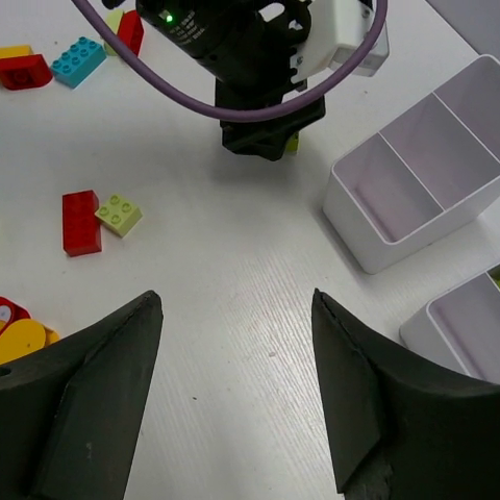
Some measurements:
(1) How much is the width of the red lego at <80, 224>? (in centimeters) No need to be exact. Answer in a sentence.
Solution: It measures about 3 cm.
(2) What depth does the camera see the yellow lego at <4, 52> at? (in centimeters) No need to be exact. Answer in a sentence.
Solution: Its depth is about 48 cm.
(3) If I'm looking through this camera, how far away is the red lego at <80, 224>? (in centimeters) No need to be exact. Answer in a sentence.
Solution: The camera is 40 cm from the red lego at <80, 224>.
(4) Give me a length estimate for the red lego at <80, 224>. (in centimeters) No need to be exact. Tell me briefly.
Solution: Estimated 6 cm.
